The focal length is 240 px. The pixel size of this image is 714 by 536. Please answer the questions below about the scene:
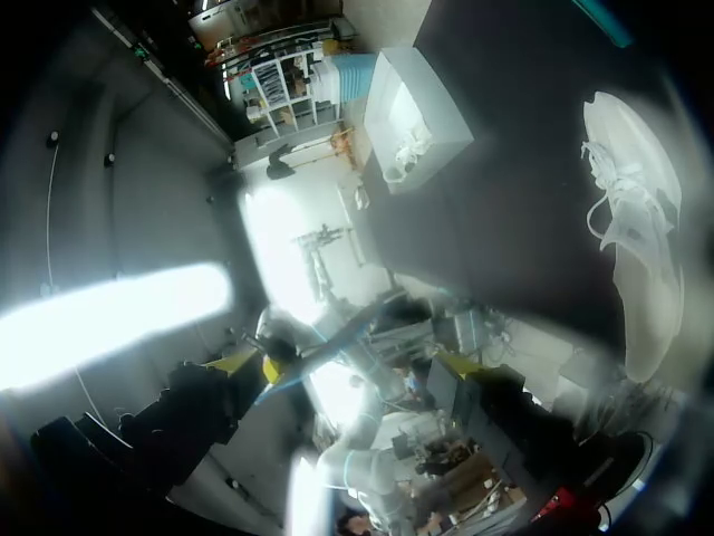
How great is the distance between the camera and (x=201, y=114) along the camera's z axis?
290.3 centimetres

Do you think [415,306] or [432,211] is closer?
[432,211]

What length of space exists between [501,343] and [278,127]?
5.519 meters

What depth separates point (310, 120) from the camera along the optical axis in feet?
14.482

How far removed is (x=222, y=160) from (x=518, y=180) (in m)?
5.667

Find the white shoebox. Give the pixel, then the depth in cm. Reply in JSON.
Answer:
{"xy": [420, 106], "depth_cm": 36.2}

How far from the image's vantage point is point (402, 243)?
1.162m

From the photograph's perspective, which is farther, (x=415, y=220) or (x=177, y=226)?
(x=177, y=226)

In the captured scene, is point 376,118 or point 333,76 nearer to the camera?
point 376,118

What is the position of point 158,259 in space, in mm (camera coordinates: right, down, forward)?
(-2478, -147, 2329)

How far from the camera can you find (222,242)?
4.371 meters

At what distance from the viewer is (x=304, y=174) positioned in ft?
15.177

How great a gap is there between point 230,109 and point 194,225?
2560mm

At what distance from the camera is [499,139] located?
0.306m

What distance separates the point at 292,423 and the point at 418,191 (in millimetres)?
5373

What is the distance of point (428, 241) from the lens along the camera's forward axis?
82.1 centimetres

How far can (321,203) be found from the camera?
15.302 ft

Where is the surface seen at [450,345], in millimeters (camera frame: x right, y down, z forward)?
(928, 688, 1958)
